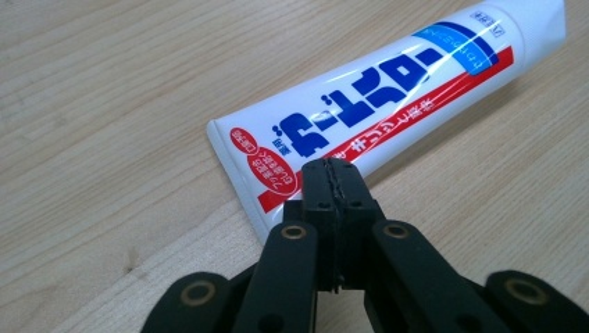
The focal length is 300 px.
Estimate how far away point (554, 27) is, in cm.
13.8
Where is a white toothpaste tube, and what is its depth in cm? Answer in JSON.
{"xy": [354, 114], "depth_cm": 12.0}
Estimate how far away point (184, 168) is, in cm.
13.4
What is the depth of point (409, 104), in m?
0.120
